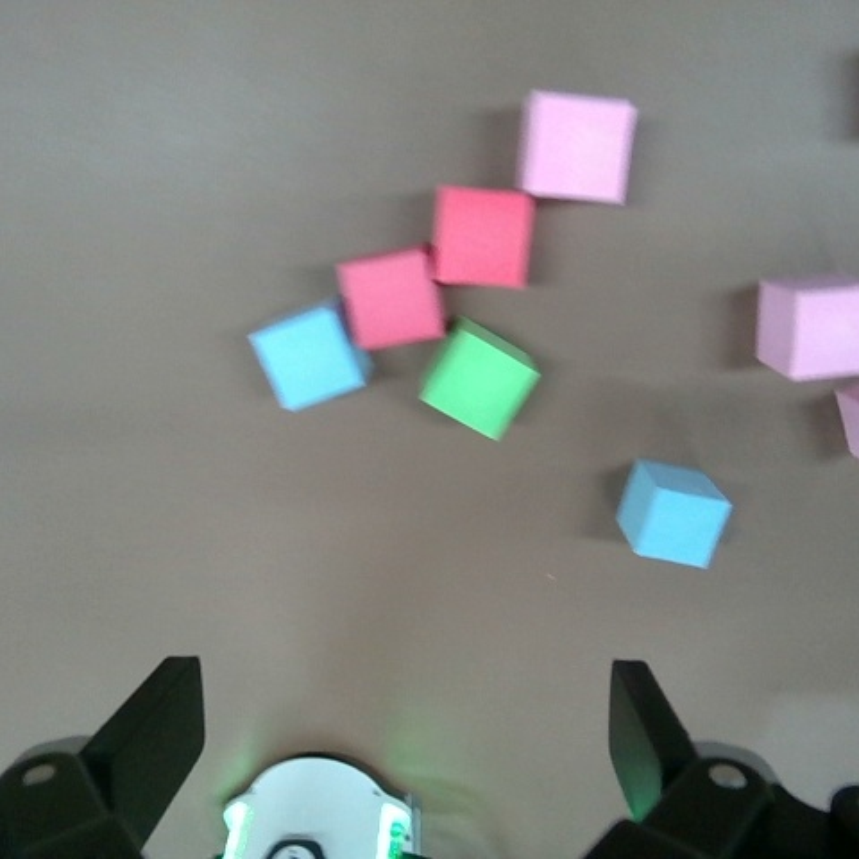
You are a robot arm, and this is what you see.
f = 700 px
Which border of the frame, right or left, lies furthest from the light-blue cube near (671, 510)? left
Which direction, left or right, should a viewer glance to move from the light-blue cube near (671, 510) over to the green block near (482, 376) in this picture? left
